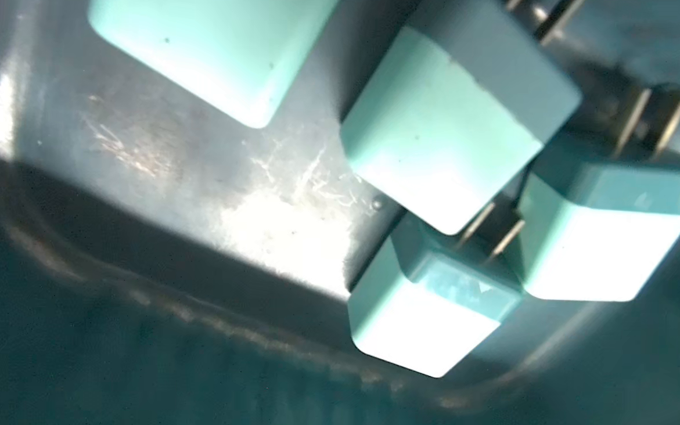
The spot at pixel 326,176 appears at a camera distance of 12.5cm.
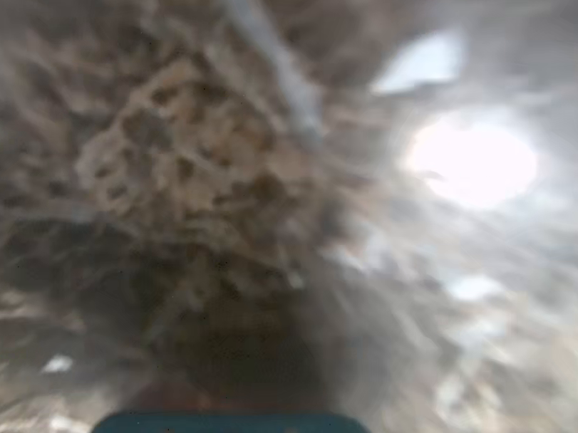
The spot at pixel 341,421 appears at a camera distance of 7.2cm.
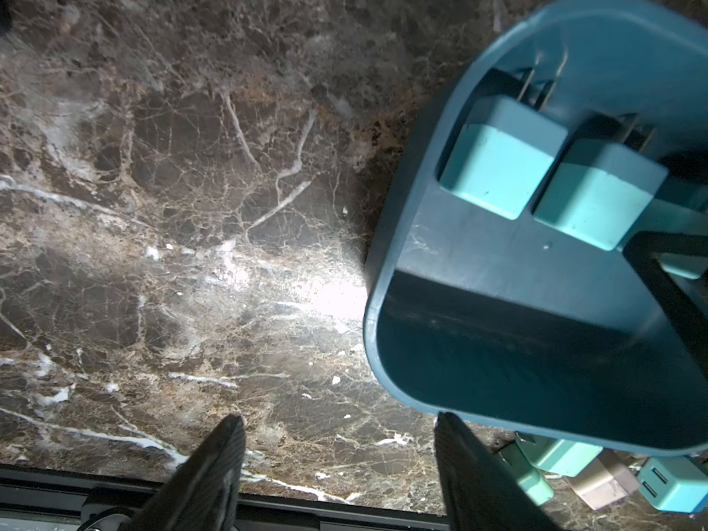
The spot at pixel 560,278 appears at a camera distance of 20.4cm.
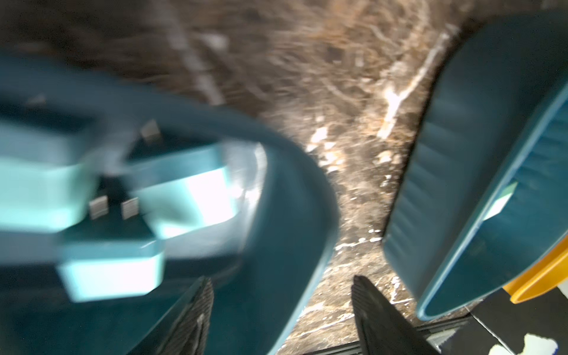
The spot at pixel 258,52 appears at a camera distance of 9.9cm.
